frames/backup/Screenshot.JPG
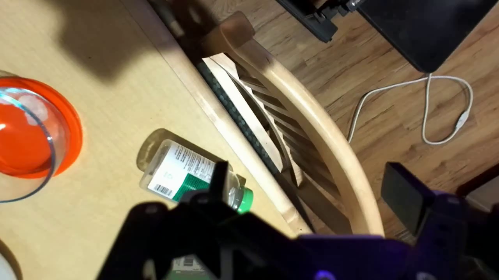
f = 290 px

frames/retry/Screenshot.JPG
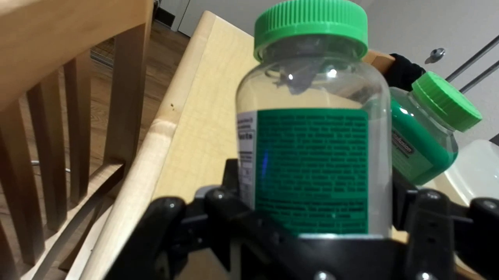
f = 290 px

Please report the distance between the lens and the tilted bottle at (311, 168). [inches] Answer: 4.4 inches
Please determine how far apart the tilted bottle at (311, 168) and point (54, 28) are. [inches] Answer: 8.7 inches
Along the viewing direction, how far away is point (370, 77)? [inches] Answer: 4.9 inches
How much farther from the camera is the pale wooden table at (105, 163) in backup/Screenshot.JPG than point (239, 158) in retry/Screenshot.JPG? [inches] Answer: 12.5 inches
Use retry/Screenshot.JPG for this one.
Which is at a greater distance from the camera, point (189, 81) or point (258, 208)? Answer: point (189, 81)
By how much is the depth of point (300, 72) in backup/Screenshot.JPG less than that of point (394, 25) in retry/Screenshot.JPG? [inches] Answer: 15.4 inches
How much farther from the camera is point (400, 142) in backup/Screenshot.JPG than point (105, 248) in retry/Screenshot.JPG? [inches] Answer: 50.0 inches
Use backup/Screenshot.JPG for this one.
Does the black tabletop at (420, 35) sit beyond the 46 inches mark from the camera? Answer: no
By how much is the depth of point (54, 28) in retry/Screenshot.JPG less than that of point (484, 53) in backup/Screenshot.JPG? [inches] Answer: 46.0 inches
